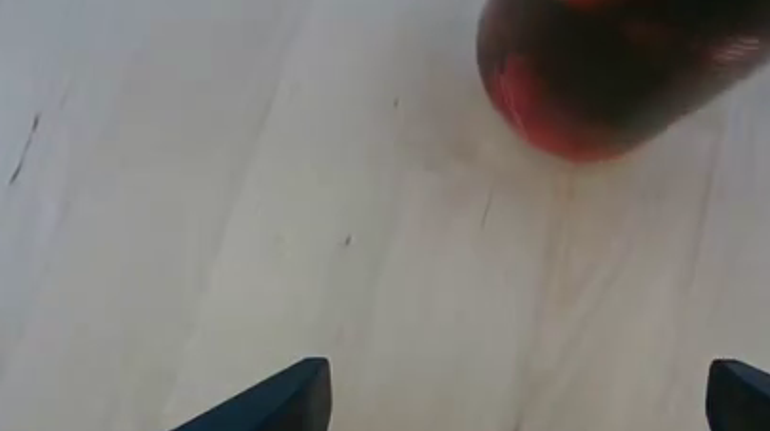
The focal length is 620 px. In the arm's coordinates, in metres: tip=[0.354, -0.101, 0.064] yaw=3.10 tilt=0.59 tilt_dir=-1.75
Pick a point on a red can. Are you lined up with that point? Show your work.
Red can: pixel (637, 14)
Going straight down, the gripper lands at: (474, 400)
Gap right in the picture ≈ 0.024 m
Gap up in the picture ≈ 0.071 m
Picture right, in the arm's axes = (cos(yaw), sin(yaw)) = (cos(3.10), sin(3.10)) = (-0.999, 0.042)
Picture up, in the arm's axes = (-sin(yaw), cos(yaw)) = (-0.042, -0.999)
Move = gap right · picture right + gap up · picture up = 0.024 · (-0.999, 0.042) + 0.071 · (-0.042, -0.999) = (-0.027, -0.070) m
Target = tip + move = (0.354, -0.101) + (-0.027, -0.070) = (0.327, -0.171) m
Distance to move = √((-0.027)² + (-0.070)²) = 0.075 m
Lined up (within 0.02 m)? 0.075 ≥ 0.02, so no
